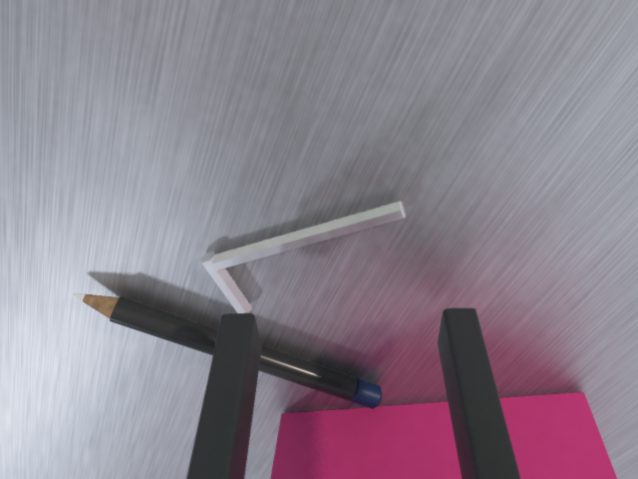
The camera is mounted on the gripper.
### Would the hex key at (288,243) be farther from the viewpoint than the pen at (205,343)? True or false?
False.

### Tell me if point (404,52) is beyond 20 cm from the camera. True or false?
False.

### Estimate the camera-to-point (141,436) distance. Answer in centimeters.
20.2

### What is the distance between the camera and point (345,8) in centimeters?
9.9

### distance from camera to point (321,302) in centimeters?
14.9

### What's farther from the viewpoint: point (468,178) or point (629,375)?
point (629,375)

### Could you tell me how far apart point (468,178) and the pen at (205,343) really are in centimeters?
9.0

